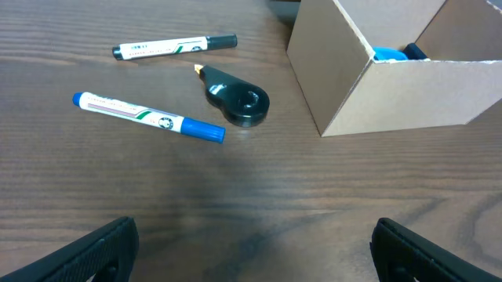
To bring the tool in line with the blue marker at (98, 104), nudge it left.
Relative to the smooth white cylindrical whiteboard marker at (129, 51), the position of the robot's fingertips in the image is lower.
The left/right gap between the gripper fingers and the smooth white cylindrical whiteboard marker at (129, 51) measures 0.13m left.
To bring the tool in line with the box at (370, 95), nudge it right.
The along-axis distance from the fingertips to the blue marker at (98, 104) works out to 0.15m.
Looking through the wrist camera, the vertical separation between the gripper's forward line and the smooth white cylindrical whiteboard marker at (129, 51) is 0.04m up.
